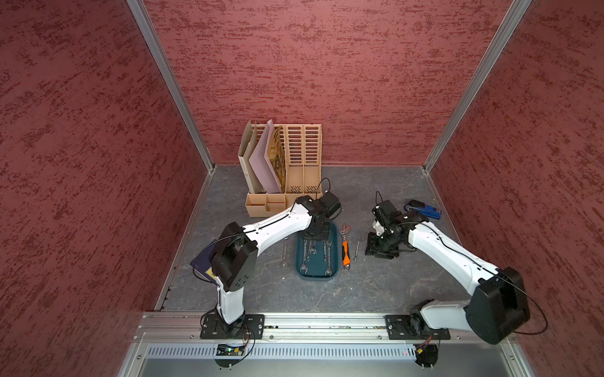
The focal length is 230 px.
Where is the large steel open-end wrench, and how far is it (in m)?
(284, 261), 0.899 m
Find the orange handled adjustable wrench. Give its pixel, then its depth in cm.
(347, 259), 89.7 cm
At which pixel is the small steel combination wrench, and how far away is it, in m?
(355, 259), 0.906 m
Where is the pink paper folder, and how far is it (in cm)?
(265, 182), 97.1 cm
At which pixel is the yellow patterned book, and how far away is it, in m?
(278, 142), 1.043 m
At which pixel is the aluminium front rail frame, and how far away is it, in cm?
(292, 345), 73.3 cm
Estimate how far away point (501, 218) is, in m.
0.801
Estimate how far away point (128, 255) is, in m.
0.708
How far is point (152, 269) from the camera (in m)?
0.815
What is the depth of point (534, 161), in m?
0.685
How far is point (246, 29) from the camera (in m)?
0.768
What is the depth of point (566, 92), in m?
0.599
